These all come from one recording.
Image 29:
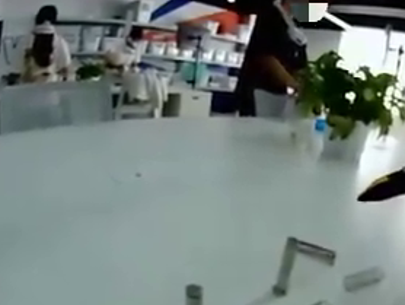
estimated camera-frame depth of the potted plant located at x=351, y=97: 2.8 ft
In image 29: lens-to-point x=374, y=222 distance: 1.4 ft
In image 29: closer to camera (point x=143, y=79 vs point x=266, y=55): Point x=266, y=55
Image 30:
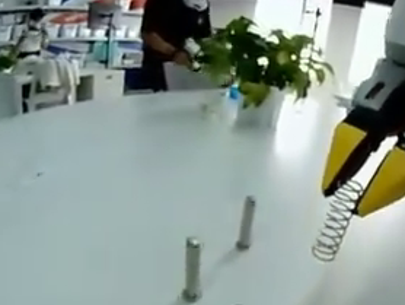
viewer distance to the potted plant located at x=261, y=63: 2.8 ft
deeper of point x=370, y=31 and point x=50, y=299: Point x=370, y=31
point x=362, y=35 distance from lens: 14.6 ft
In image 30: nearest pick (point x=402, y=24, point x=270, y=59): Point x=402, y=24
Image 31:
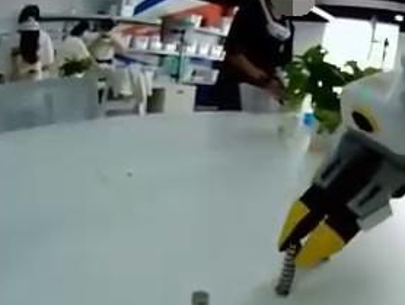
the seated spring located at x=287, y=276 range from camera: 0.9 ft
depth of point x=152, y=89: 10.1 ft
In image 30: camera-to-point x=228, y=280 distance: 0.9 ft
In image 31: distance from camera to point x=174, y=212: 1.4 ft
